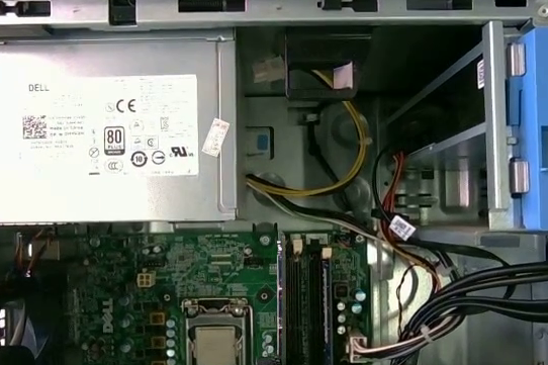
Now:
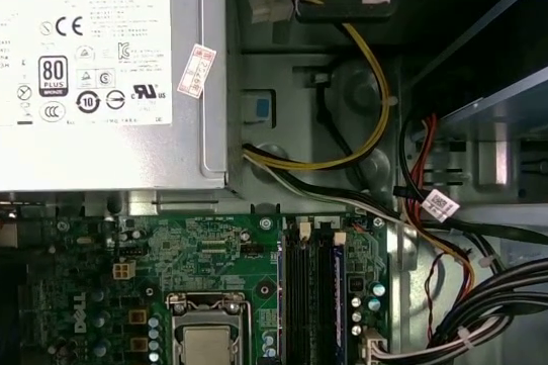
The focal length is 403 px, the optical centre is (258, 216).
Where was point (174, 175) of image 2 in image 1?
[198, 211]
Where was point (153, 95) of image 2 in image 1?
[185, 154]
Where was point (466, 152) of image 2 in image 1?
[434, 179]
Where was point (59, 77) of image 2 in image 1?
[118, 141]
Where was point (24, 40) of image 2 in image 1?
[94, 116]
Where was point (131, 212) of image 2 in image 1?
[151, 230]
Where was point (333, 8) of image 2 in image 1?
[312, 92]
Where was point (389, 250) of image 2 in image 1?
[370, 262]
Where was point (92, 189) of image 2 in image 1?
[138, 220]
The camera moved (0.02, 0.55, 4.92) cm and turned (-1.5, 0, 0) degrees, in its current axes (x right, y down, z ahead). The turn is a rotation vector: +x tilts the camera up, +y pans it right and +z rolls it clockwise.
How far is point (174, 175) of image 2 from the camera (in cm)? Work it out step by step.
Match in image 1: (198, 211)
Lens distortion: small
Corrected for the turn = (198, 211) rotated by (1.5, 0, 0) degrees = (198, 200)
Disparity in y = 200 − 175 = 25 px
Pixels from centre = 200 − 216 = -16 px
Depth = (focal length × move down − pixels from centre × move ahead) / disparity = (403 × 0.55 − (-16) × 4.92) / 25 = (221.65 − (-78.72)) / 25 = 300.37 / 25 = 12.0 cm
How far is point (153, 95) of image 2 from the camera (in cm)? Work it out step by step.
Match in image 1: (185, 154)
Lens distortion: small
Corrected for the turn = (185, 154) rotated by (1.5, 0, 0) degrees = (185, 143)
Disparity in y = 143 − 95 = 48 px
Pixels from centre = 143 − 216 = -73 px
Depth = (focal length × move down − pixels from centre × move ahead) / disparity = (403 × 0.55 − (-73) × 4.92) / 48 = (221.65 − (-359.16)) / 48 = 580.81 / 48 = 12.1 cm
